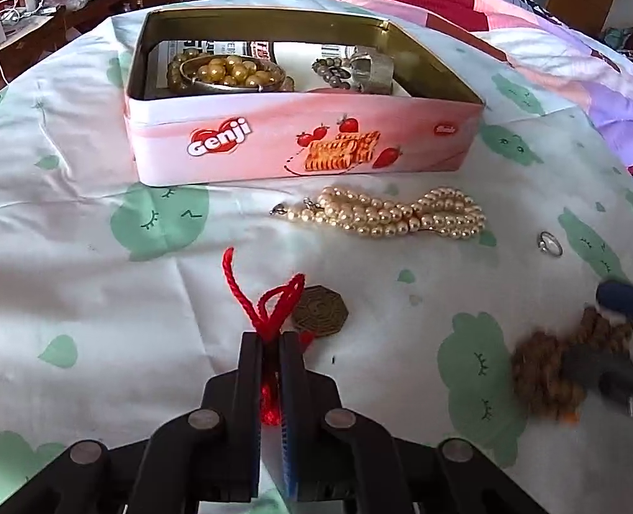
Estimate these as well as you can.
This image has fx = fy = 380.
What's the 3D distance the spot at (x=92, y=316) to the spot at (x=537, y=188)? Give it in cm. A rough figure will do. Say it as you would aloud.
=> twenty-seven centimetres
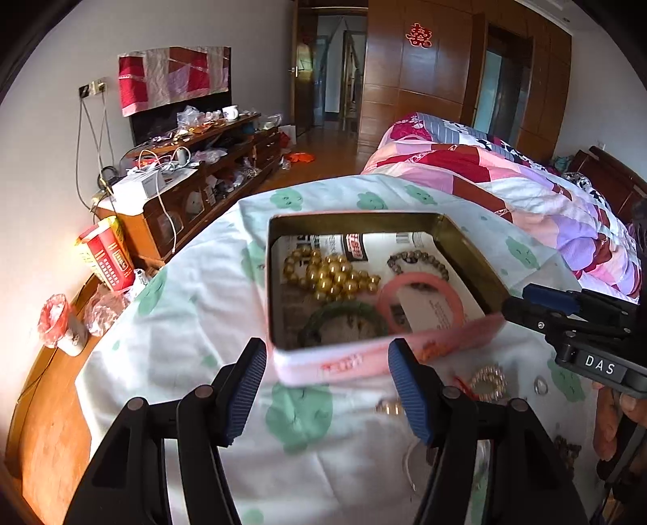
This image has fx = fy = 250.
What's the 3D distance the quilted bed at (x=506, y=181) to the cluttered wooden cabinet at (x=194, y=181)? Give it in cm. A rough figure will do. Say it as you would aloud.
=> one hundred twenty-nine centimetres
